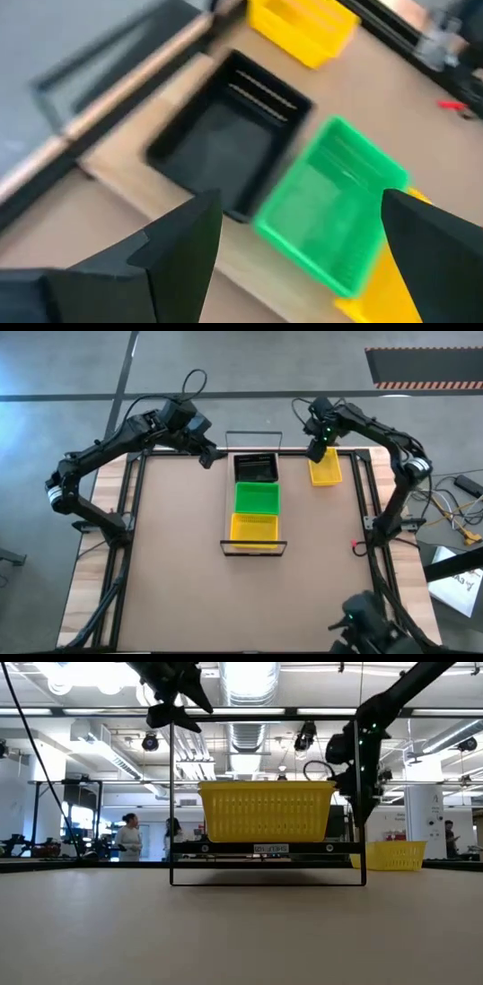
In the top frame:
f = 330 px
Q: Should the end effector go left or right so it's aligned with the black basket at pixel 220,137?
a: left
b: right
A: a
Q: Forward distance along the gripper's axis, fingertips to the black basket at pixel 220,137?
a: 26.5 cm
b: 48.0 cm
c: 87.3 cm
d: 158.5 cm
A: a
